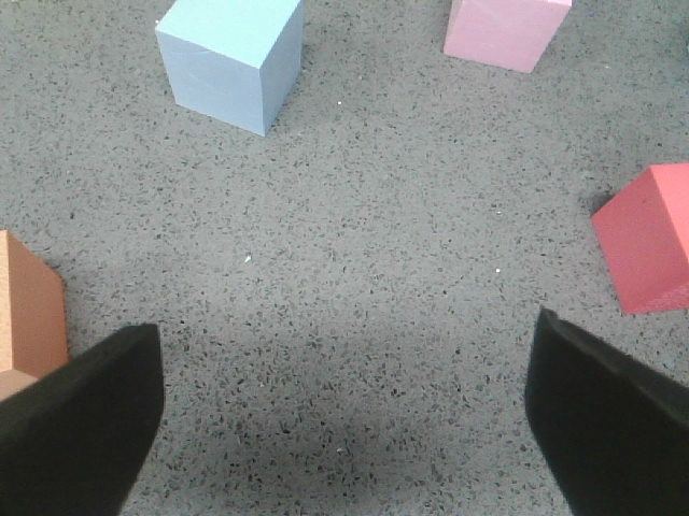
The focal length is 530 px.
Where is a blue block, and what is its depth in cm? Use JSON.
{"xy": [231, 59], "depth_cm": 27.4}
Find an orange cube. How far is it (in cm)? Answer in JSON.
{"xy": [27, 312], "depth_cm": 22.4}
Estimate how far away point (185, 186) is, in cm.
30.7
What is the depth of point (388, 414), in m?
0.26
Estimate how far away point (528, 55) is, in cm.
35.4
